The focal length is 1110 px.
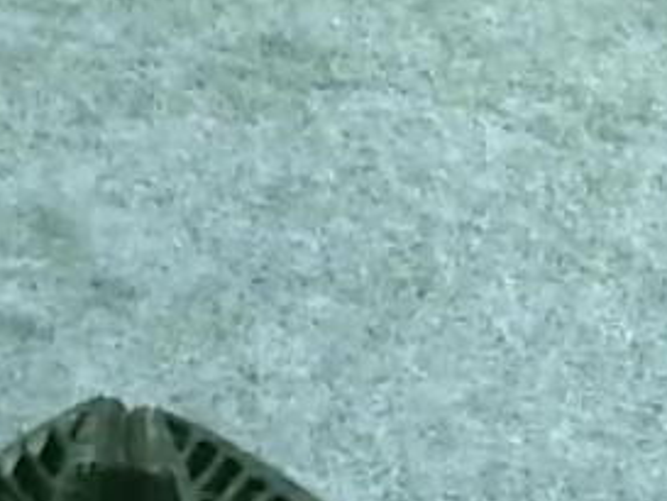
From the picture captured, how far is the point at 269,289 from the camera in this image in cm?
19.8

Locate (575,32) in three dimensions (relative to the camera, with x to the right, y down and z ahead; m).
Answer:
(0.051, -0.047, 0.245)

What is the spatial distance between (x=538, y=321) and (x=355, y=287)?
3.6cm

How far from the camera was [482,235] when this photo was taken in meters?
0.22

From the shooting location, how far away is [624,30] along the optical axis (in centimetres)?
25.0

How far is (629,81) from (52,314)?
0.439ft

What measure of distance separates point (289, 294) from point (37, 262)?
0.04 meters

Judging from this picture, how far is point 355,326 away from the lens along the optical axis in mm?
201

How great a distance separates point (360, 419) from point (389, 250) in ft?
0.11

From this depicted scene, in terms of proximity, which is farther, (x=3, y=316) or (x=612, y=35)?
(x=612, y=35)

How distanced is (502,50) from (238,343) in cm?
9.0

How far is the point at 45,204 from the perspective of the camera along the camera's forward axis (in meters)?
0.19

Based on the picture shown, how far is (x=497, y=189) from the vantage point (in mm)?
223

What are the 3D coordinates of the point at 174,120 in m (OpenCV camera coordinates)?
(-0.029, -0.024, 0.204)

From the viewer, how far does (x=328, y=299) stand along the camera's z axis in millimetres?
201

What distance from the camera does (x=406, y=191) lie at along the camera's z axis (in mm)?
216

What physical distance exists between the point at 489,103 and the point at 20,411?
114mm

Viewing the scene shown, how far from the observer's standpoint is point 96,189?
0.19m

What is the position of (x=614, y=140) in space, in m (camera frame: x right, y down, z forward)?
(0.057, -0.023, 0.237)
